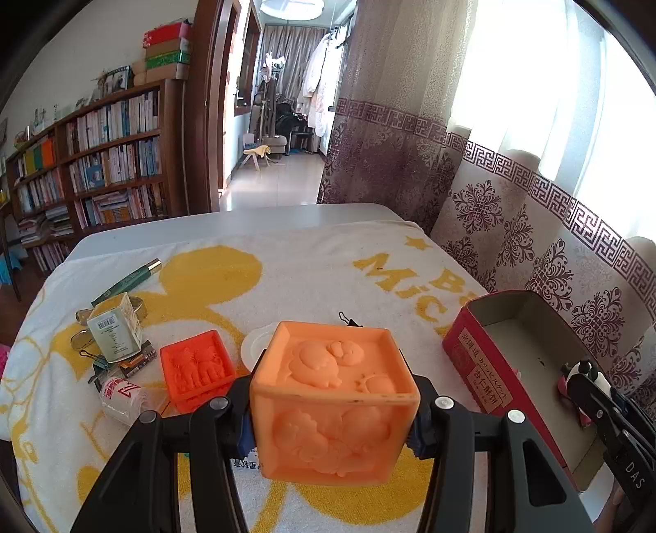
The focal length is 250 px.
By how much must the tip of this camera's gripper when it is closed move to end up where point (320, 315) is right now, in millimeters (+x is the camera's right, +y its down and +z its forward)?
(-13, -5, 156)

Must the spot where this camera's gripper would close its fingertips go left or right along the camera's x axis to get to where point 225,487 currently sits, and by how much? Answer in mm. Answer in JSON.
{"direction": "left", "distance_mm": 24}

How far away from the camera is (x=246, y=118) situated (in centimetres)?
295.8

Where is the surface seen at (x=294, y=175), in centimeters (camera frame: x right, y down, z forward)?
(-48.4, -148.8, 305.7)

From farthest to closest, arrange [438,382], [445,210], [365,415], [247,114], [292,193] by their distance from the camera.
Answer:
[247,114] > [292,193] > [445,210] > [438,382] > [365,415]

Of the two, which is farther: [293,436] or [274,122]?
[274,122]

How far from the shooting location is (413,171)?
0.540 meters

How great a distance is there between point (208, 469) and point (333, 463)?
44 mm

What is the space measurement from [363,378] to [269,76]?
3.983m

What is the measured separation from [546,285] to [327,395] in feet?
1.344

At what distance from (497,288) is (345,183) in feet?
1.426

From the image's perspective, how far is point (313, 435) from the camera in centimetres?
6.9

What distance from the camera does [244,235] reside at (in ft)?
1.347

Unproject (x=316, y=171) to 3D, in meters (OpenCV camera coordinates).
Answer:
(-0.216, -1.678, 3.317)

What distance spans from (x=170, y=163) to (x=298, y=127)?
11.409 feet

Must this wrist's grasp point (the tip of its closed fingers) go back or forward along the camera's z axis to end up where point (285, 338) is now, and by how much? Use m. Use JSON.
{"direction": "back", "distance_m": 0.032}

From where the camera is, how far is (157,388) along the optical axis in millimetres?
181

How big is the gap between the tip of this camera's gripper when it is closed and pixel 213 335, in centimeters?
10.9

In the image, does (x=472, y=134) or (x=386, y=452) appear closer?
(x=386, y=452)

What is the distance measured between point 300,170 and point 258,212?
3193mm

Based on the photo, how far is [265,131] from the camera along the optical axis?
125.91 inches

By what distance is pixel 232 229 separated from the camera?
0.430m

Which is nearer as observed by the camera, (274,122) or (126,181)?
(126,181)

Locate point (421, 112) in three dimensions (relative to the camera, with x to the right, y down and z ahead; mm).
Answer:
(210, -413, 457)

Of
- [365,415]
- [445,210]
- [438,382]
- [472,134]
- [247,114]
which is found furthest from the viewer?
[247,114]

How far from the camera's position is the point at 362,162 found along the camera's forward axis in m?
0.541

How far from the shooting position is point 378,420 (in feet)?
0.227
